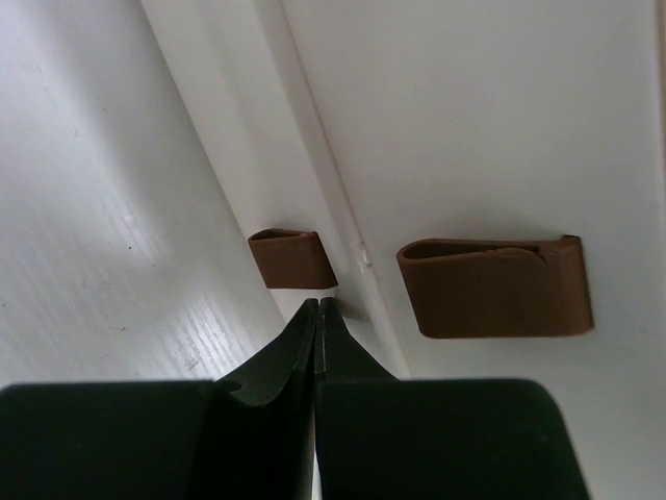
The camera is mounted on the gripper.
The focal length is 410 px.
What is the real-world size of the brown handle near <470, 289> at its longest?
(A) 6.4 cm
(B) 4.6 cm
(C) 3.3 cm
(C) 3.3 cm
